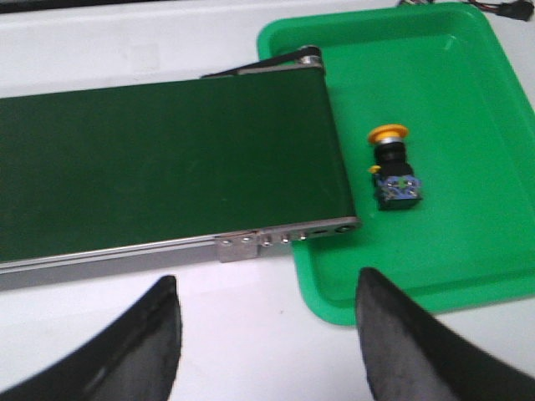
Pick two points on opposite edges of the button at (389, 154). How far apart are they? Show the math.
Actual size: about 8.0 cm
Opposite edges: (384, 125), (401, 210)
Size in the image = sqrt((401 - 384)^2 + (210 - 125)^2) = 87 px
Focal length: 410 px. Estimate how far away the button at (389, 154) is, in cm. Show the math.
Distance = focal length * actual size / size in the image = 410 * 8.0 / 87 = 37.7 cm
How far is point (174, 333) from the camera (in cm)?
9.1
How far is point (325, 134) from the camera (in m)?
0.342
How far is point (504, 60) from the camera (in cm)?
43.0
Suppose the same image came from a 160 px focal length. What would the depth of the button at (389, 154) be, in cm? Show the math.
Distance = focal length * actual size / size in the image = 160 * 8.0 / 87 = 14.7 cm
